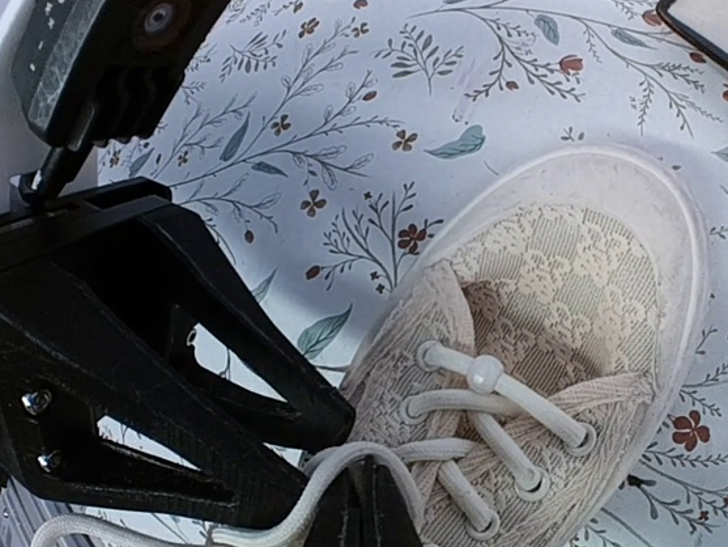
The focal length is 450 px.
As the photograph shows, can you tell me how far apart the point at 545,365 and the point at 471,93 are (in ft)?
0.44

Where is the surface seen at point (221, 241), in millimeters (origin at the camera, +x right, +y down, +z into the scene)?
(-81, -18, 243)

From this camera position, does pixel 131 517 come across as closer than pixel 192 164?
Yes

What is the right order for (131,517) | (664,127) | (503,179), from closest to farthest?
1. (503,179)
2. (664,127)
3. (131,517)

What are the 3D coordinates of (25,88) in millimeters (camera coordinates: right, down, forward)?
(-66, -36, 64)

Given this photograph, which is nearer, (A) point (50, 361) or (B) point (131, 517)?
(A) point (50, 361)

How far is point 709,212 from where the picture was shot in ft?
0.44

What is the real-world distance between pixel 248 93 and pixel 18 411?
245mm

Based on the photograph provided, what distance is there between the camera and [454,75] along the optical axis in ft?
0.66

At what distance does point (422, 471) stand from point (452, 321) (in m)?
0.04

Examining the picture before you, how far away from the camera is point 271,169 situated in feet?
0.79

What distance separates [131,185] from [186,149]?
16.8cm

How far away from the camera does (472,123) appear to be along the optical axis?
0.622 feet

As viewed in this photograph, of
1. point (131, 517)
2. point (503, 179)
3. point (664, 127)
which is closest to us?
point (503, 179)

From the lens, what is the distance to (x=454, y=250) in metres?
0.13

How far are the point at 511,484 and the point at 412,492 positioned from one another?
2.6 cm

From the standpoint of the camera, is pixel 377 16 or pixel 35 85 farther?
pixel 377 16

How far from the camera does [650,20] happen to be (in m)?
0.16

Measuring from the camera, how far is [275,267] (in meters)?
0.22

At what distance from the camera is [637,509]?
0.396 ft

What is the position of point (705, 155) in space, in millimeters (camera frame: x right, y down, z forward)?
(136, -45, 137)

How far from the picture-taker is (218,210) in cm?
25.0

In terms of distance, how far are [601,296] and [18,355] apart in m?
0.14
